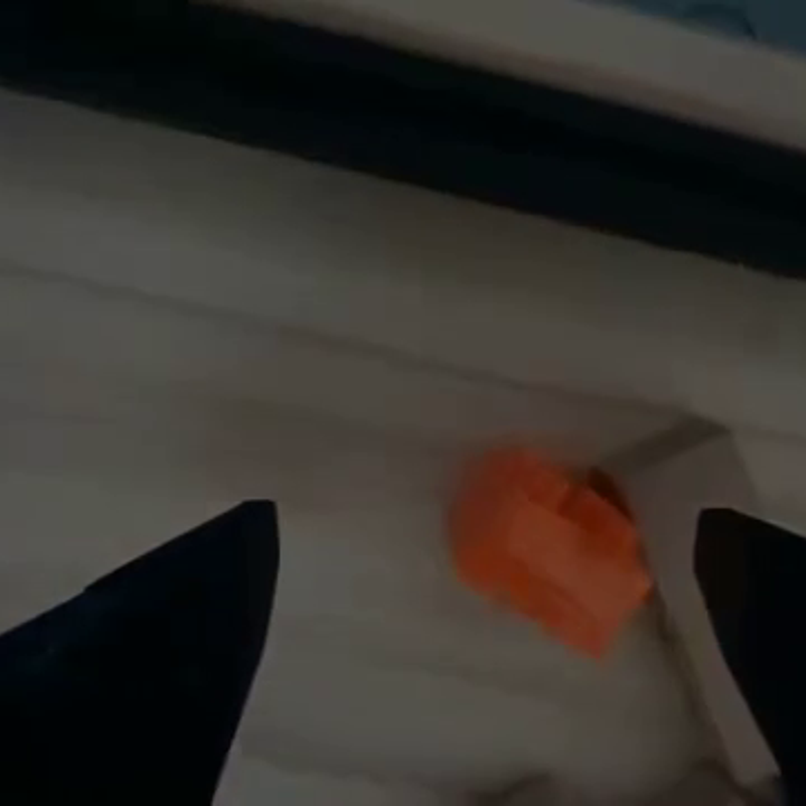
The distance from the fingertips to the orange block is 2.2 cm.
